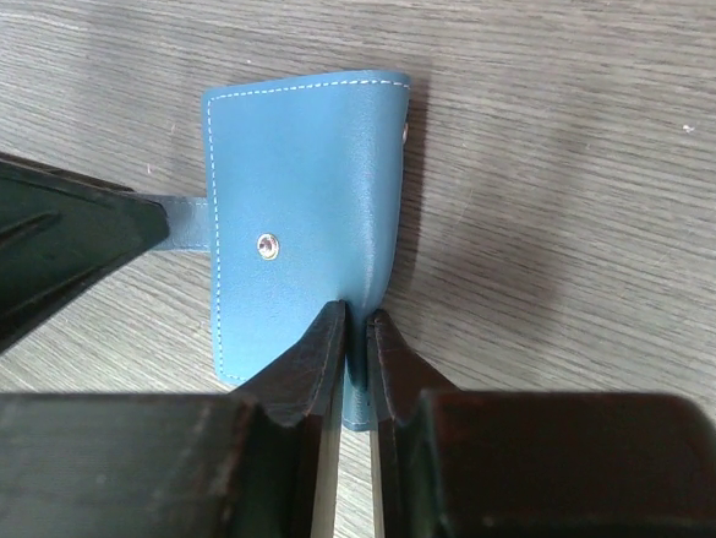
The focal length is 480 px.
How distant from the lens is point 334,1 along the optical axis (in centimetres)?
15.3

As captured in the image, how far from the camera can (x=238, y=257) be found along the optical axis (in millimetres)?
164

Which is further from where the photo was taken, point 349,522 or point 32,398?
point 349,522

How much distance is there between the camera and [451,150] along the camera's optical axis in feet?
0.47

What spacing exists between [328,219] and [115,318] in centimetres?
14.3

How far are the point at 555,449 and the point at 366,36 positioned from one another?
5.75 inches

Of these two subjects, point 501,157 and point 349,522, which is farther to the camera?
point 349,522

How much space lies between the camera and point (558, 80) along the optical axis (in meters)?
0.13

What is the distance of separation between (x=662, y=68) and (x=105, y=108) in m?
0.21

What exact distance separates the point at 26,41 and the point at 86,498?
10.74 inches

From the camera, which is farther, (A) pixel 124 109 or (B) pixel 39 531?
(A) pixel 124 109

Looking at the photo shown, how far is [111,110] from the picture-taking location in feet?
0.68

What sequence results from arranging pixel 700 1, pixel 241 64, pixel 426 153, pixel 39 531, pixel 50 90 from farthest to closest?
1. pixel 50 90
2. pixel 241 64
3. pixel 426 153
4. pixel 700 1
5. pixel 39 531

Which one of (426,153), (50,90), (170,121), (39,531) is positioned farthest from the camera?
(50,90)

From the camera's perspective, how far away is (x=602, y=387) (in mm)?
134

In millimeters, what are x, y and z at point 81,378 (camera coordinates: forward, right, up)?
(249, -143, -56)

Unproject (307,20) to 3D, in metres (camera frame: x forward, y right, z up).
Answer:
(0.158, -0.017, 0.083)

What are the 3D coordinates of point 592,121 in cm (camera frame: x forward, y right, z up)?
(12.5, 6.2, 3.9)

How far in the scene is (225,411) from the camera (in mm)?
39

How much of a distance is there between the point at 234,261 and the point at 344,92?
70 millimetres

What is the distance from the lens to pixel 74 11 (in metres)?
0.21

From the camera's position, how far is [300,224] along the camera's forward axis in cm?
14.8
